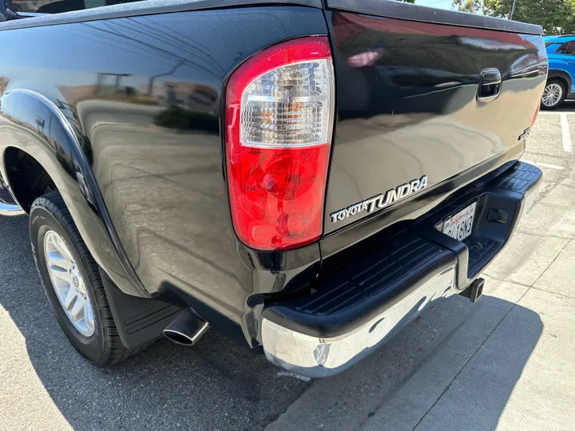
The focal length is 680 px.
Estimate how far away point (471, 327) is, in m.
2.509
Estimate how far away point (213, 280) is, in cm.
166.2
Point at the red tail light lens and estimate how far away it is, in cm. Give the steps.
Position in the image: (279, 144)
Edge pixels: (270, 249), (289, 41)
Apparent span = sqrt((289 - 270)^2 + (249 - 41)^2) = 209 px
Real span ≈ 45.0 cm
Distance from the camera = focal length * real span / apparent span = 680 * 45.0 / 209 = 146.4 cm
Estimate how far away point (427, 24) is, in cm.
170.9
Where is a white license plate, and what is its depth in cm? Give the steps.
Position in the image: (460, 223)
Edge pixels: (450, 235), (476, 202)
Apparent span = sqrt((476 - 450)^2 + (235 - 202)^2) = 42 px
Real span ≈ 13.7 cm
Distance from the camera = focal length * real span / apparent span = 680 * 13.7 / 42 = 221.8 cm
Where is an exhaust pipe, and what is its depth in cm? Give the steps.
Position in the image: (186, 328)
Edge pixels: (165, 337), (205, 321)
Apparent span = sqrt((205 - 165)^2 + (337 - 321)^2) = 43 px
Real span ≈ 11.4 cm
Distance from the camera = focal length * real span / apparent span = 680 * 11.4 / 43 = 180.3 cm
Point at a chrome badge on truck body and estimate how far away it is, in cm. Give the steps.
Position in the image: (382, 199)
Edge pixels: (331, 219), (426, 181)
Apparent span = sqrt((426 - 331)^2 + (219 - 181)^2) = 102 px
Real span ≈ 25.9 cm
Distance from the camera = focal length * real span / apparent span = 680 * 25.9 / 102 = 172.7 cm
